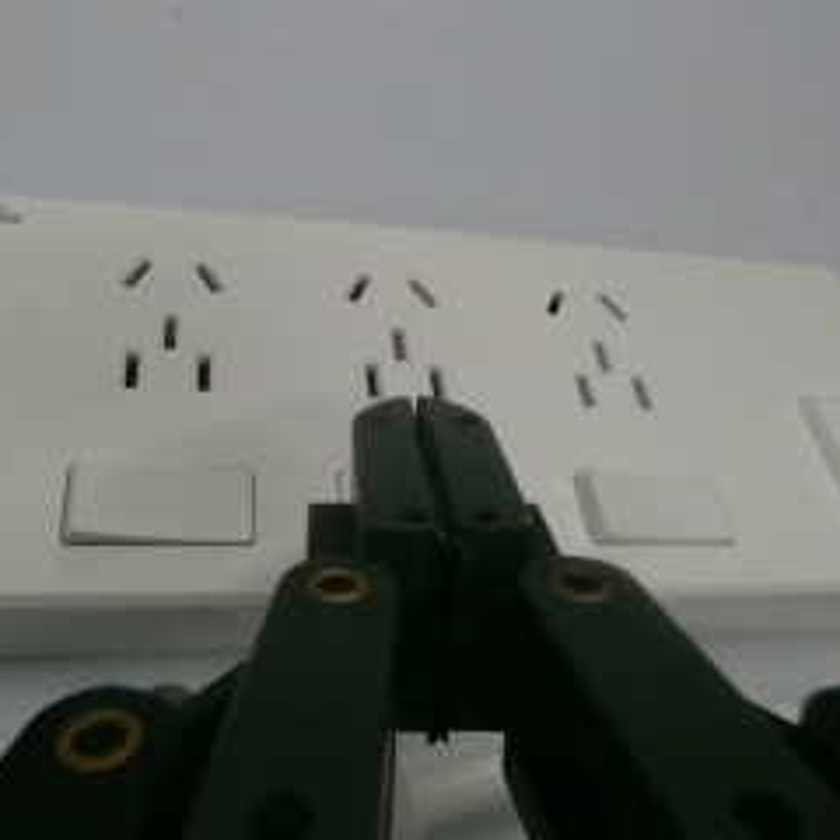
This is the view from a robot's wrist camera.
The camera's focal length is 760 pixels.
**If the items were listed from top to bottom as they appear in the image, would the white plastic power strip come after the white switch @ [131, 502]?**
No

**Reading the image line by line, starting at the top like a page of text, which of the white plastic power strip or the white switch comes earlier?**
The white plastic power strip

